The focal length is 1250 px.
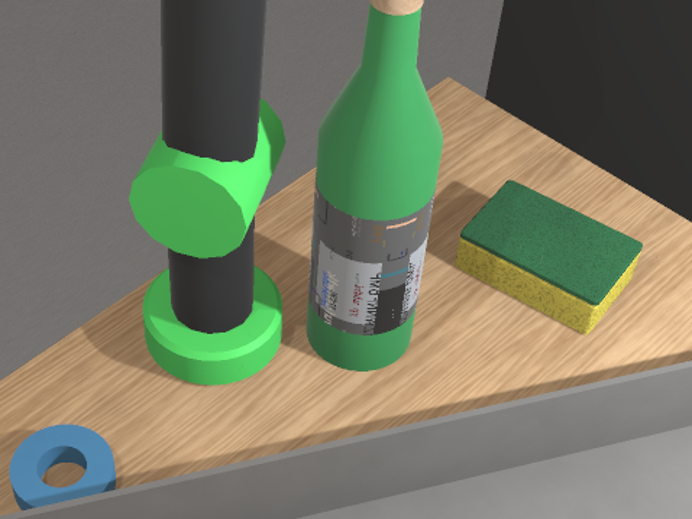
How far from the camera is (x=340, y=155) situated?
29.36 inches

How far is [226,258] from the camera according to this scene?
796 mm

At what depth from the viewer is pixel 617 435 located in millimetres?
839

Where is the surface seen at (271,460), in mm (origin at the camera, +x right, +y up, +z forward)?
(-44, -119, 732)

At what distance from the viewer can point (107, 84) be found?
98.18 inches

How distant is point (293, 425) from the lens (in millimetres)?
842

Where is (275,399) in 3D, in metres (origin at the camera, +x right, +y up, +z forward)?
(-0.048, -0.097, 0.856)

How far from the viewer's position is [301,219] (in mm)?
978

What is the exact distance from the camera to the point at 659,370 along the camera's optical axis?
0.799 m

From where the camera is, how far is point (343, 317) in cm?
83.9

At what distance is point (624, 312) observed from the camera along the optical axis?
0.932m
